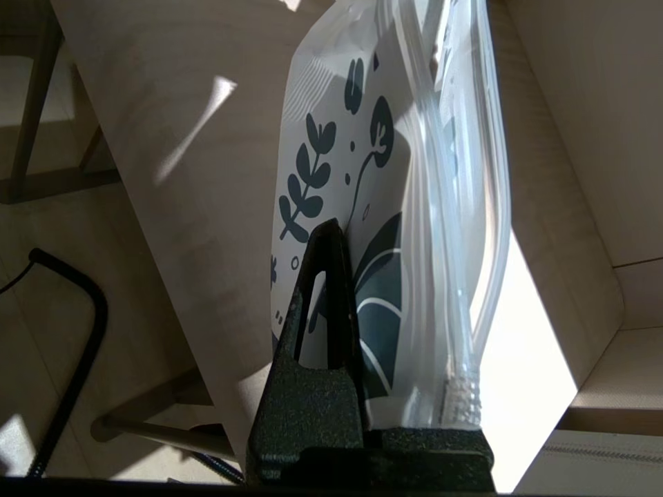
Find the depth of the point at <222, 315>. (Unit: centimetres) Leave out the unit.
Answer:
18.9
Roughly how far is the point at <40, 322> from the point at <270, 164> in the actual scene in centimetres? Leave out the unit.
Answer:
77.4
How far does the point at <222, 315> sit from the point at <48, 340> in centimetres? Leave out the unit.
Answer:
75.2
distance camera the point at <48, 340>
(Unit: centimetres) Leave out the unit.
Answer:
76.5
